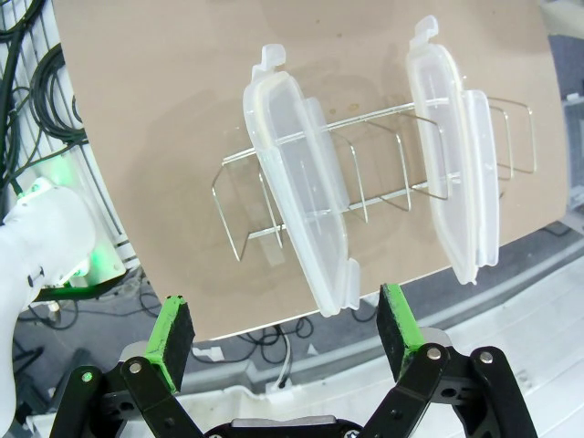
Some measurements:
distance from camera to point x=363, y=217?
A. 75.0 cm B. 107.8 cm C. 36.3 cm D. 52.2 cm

C.

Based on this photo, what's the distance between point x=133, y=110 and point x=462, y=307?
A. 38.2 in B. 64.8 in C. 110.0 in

B.

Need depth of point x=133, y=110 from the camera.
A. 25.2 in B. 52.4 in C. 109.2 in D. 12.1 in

D.

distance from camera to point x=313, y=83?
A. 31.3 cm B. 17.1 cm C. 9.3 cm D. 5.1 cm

A.

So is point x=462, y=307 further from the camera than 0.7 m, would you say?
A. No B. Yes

B.

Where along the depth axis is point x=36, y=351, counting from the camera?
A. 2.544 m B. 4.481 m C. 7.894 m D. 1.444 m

D.

